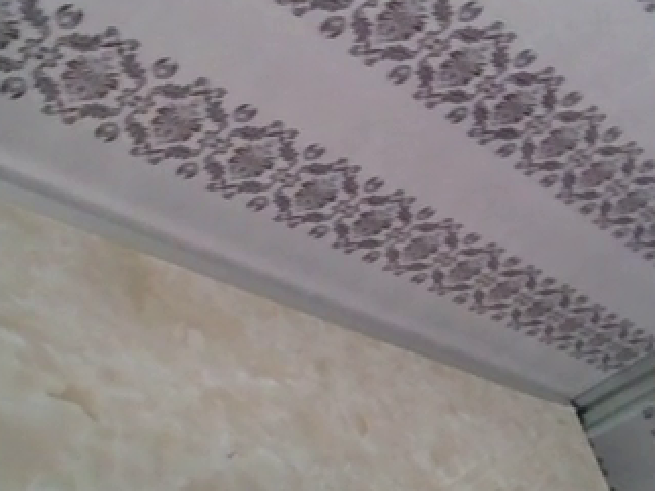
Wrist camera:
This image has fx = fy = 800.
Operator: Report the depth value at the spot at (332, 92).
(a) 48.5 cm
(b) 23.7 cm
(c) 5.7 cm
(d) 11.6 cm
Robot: (a)
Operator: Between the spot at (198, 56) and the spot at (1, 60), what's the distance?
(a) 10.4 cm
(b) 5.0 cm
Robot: (a)
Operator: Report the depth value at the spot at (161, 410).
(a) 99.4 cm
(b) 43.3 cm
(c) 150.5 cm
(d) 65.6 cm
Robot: (b)
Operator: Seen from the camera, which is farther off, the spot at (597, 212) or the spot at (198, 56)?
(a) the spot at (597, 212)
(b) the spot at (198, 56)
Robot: (a)
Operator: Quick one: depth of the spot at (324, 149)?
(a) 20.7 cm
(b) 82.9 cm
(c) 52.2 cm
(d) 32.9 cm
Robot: (c)
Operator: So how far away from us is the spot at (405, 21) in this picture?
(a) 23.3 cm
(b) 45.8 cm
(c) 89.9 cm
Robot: (b)
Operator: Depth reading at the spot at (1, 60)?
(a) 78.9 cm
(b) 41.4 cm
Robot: (b)
